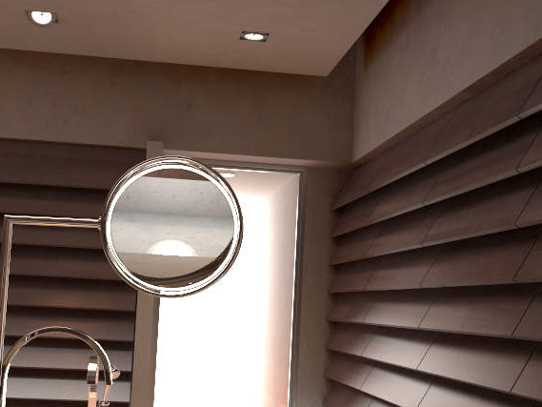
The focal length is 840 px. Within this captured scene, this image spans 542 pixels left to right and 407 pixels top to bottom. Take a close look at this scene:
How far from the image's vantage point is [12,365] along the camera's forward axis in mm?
5100

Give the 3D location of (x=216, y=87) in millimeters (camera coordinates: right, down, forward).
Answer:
(-357, -761, 5578)

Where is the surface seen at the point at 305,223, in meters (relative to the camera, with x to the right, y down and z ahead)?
(0.24, 0.14, 5.82)

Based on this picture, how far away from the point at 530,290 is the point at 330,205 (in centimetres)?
296

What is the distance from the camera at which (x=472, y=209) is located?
347 cm

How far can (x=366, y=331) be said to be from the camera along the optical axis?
499cm

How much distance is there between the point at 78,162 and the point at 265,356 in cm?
179

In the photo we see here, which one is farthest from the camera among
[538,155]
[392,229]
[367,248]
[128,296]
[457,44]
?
[128,296]

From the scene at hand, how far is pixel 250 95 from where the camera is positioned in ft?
18.4

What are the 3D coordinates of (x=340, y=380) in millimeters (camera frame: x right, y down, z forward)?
(432, 1102, 5219)

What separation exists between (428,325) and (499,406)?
0.69 metres

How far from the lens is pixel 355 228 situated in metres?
5.14

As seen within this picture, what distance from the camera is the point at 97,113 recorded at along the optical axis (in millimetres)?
5439

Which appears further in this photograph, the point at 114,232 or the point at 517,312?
the point at 517,312

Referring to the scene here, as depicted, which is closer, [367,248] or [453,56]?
[453,56]

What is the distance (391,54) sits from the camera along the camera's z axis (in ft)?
16.1

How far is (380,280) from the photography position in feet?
15.0

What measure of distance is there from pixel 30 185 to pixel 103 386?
1353 mm

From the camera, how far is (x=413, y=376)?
408cm

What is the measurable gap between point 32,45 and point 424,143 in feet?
7.97

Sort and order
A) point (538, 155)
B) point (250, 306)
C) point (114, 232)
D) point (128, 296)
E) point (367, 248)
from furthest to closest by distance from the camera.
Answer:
point (250, 306), point (128, 296), point (367, 248), point (538, 155), point (114, 232)

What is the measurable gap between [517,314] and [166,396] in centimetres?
319
